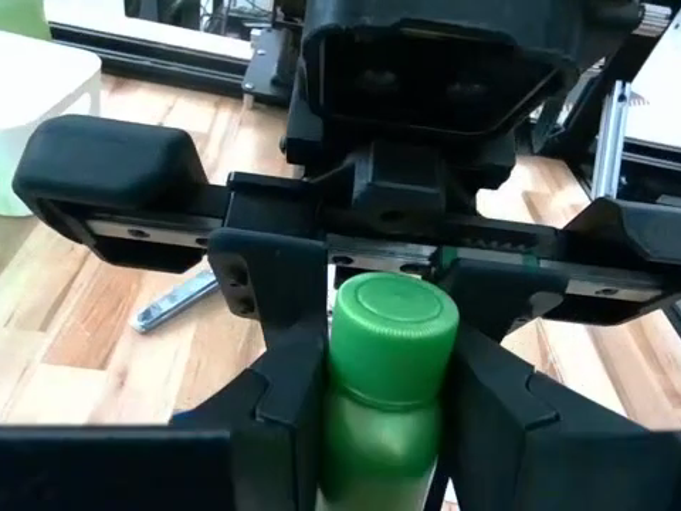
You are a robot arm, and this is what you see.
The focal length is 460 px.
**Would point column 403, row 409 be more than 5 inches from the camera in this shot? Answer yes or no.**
no

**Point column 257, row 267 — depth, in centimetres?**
11.0 centimetres

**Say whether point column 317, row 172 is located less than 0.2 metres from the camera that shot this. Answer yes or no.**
yes

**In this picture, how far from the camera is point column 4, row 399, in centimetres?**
24.7 centimetres

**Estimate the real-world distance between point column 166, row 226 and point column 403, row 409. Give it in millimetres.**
85 millimetres

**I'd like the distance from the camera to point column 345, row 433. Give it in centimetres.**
8.1 centimetres

